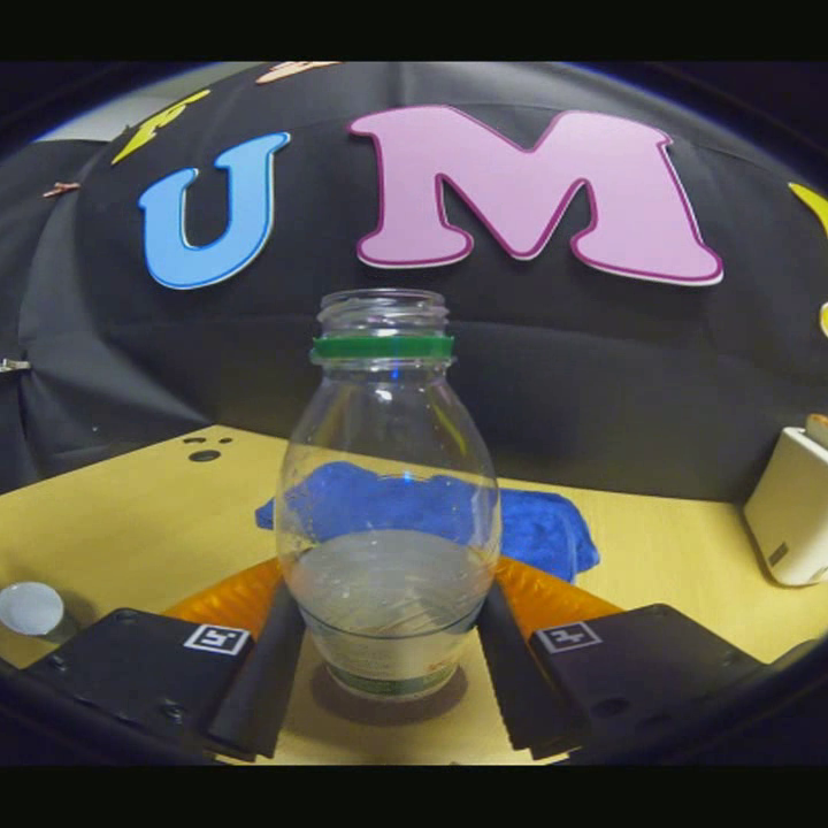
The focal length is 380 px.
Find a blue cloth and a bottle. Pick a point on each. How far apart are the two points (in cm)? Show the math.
Blue cloth: at (347, 501), depth ≈ 8.7 cm
Bottle: at (389, 527), depth ≈ 8.7 cm
Gap across the image ≈ 1.2 cm
Depth gap = 8.7 − 8.7 = 0.0 cm
Straight-line distance = √(gap across the image² + depth gap²) = √(1.2² + 0.0²) = 1.2 cm
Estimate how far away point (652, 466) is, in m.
0.38
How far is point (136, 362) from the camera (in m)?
0.60
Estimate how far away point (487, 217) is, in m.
0.32
